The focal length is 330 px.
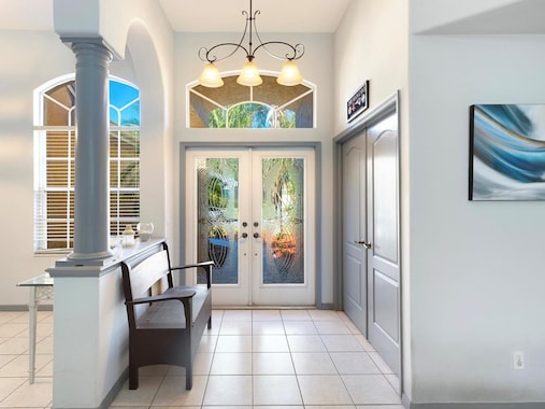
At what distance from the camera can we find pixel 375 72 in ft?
9.35

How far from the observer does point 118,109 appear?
170 inches

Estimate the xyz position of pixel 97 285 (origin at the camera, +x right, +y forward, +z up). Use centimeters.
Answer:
(-113, 205, -52)

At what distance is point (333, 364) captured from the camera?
2.87 m

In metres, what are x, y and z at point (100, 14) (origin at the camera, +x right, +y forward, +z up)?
(-1.12, 2.06, 1.23)

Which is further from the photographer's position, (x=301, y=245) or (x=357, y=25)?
(x=301, y=245)

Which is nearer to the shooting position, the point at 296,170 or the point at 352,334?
the point at 352,334

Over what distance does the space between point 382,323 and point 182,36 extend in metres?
4.02

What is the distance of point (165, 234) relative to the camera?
3.67 metres

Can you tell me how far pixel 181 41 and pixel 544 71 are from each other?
3.70 meters

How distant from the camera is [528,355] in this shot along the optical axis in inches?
91.1

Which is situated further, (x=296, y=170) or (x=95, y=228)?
(x=296, y=170)

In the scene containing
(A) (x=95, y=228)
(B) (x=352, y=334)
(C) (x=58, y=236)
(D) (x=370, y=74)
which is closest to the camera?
(A) (x=95, y=228)

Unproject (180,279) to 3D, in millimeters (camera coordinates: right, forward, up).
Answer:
(-1190, 4132, -953)

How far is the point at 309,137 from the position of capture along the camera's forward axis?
4.27 meters

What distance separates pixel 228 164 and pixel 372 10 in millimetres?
2324

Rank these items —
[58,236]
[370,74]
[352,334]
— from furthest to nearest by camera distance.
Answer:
[58,236], [352,334], [370,74]

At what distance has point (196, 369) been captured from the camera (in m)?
2.71

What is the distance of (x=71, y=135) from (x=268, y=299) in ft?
11.2

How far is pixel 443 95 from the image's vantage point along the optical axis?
2257mm

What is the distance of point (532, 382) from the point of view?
2.32 metres

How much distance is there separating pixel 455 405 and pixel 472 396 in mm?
135

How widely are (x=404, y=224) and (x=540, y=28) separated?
1.52 meters
